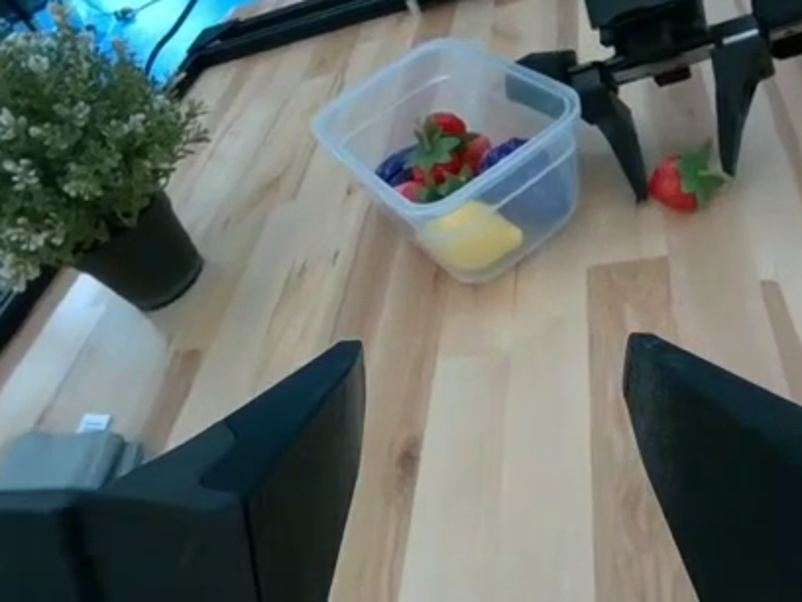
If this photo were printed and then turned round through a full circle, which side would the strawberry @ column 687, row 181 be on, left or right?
right
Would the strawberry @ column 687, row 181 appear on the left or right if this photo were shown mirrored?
left
